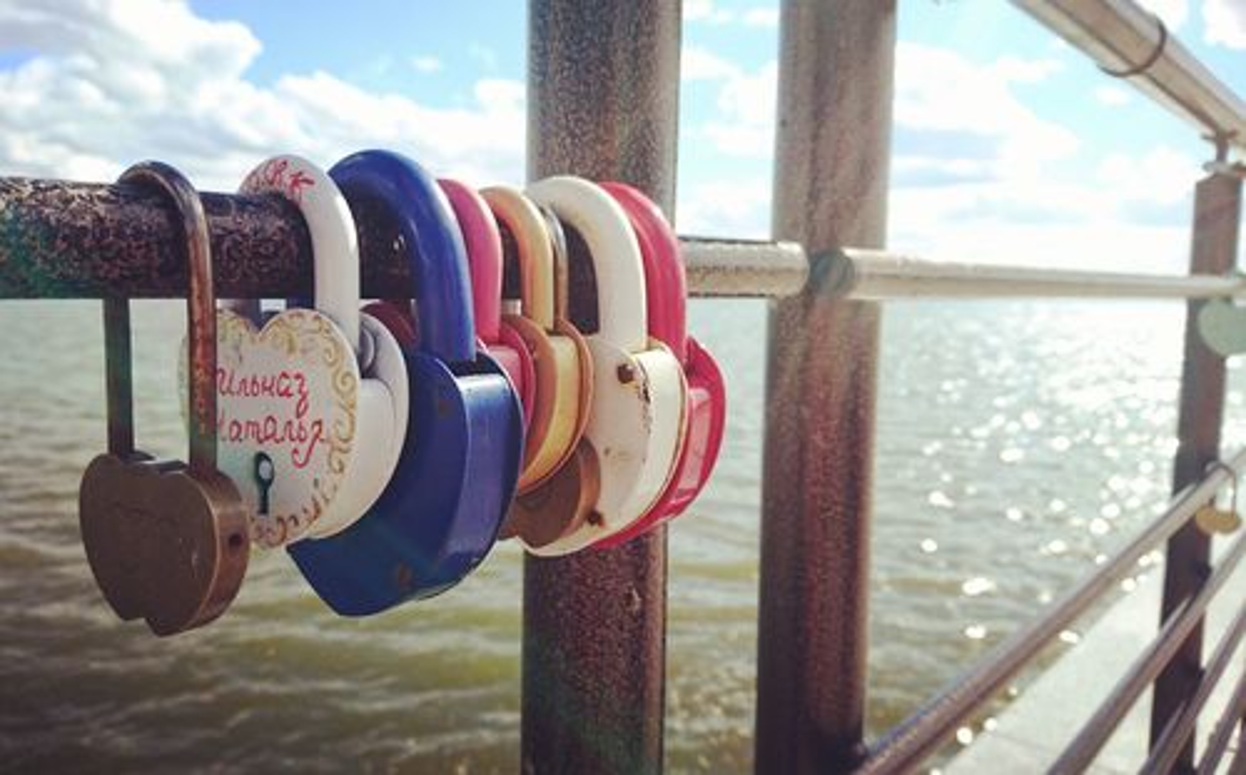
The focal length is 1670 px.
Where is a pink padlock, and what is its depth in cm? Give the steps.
Position in the image: (489, 290)
Edges: (457, 180), (527, 424)
Apparent size = √((527 − 457)² + (424 − 180)²) = 254 px
Real size ≈ 6.7 cm
Distance = focal length × real size ÷ apparent size = 1670 × 6.7 ÷ 254 = 44.1 cm
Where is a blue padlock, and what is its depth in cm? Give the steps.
Position in the image: (437, 429)
Edges: (412, 599), (432, 180)
Apparent size = √((432 − 412)² + (599 − 180)²) = 419 px
Real size ≈ 10.4 cm
Distance = focal length × real size ÷ apparent size = 1670 × 10.4 ÷ 419 = 41.5 cm
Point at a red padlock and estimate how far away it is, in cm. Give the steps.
Position in the image: (684, 350)
Edges: (651, 200), (689, 504)
Apparent size = √((689 − 651)² + (504 − 200)²) = 306 px
Real size ≈ 9.2 cm
Distance = focal length × real size ÷ apparent size = 1670 × 9.2 ÷ 306 = 50.2 cm
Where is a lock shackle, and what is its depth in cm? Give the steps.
Position in the image: (193, 317)
Edges: (173, 168), (190, 472)
Apparent size = √((190 − 173)² + (472 − 168)²) = 304 px
Real size ≈ 7.1 cm
Distance = focal length × real size ÷ apparent size = 1670 × 7.1 ÷ 304 = 39.0 cm
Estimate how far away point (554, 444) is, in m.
0.459
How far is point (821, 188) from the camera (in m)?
0.655
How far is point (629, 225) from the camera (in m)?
0.482
